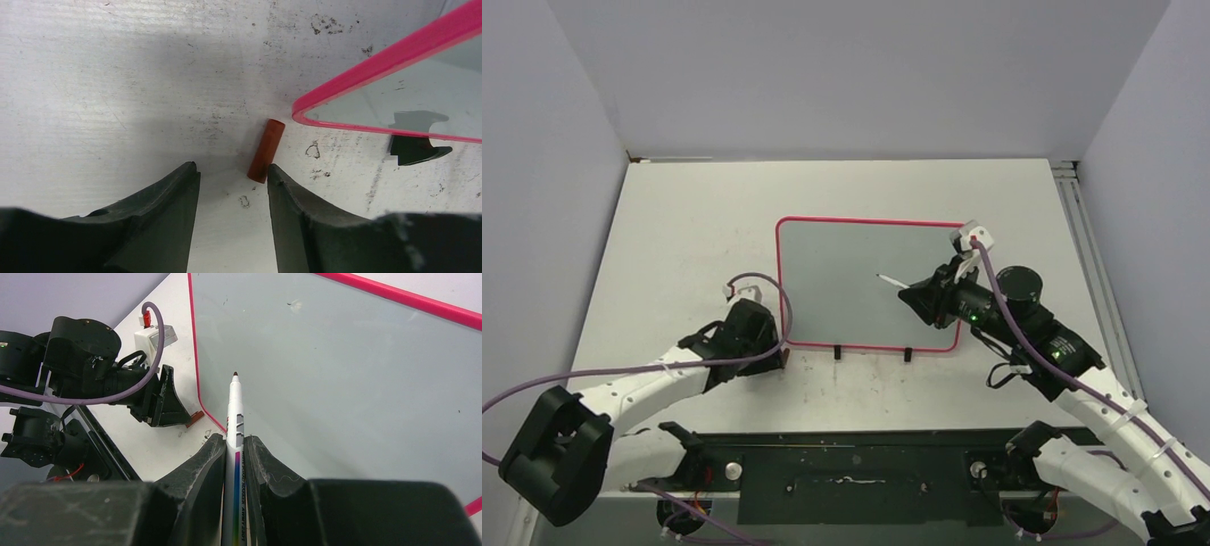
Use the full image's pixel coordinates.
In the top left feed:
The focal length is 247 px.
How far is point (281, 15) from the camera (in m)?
0.134
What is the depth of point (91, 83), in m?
0.122
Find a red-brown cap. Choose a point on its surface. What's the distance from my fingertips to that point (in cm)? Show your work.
Where the fingertips would meet: at (231, 167), depth ≈ 14.9 cm
Red-brown cap: at (266, 150), depth ≈ 15.6 cm
Ahead = object depth - fingertip depth = 15.6 - 14.9 = 0.7 cm
Right of the fingertips ≈ 2.2 cm
Down from the fingertips ≈ -1.0 cm
Distance = √(ahead² + right² + down²) = √(0.7² + 2.2² + (-1.0)²) = 2.5 cm
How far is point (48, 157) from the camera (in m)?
0.128
